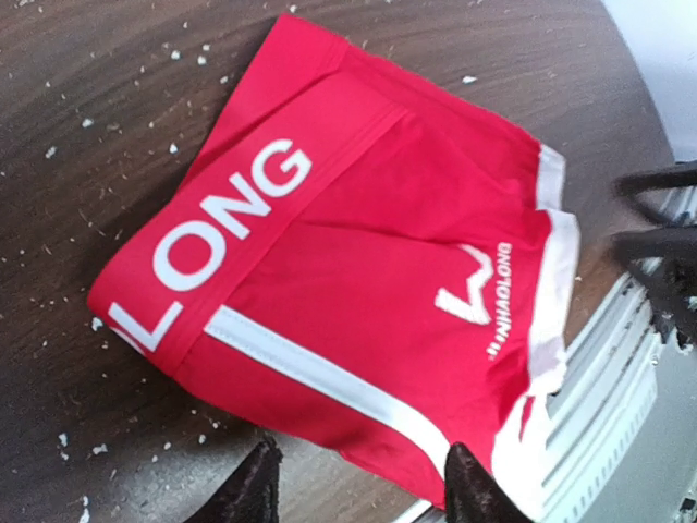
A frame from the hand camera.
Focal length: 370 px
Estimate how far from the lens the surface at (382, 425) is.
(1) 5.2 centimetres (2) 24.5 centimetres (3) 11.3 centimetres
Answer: (3)
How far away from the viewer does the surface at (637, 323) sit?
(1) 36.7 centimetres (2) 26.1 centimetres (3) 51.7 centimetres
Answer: (2)
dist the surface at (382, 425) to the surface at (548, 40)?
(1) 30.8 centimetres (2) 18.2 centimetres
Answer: (1)
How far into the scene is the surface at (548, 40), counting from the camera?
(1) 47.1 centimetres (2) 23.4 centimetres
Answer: (2)
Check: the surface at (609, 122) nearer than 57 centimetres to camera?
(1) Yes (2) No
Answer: (1)
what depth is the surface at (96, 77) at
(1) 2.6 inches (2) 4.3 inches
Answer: (2)
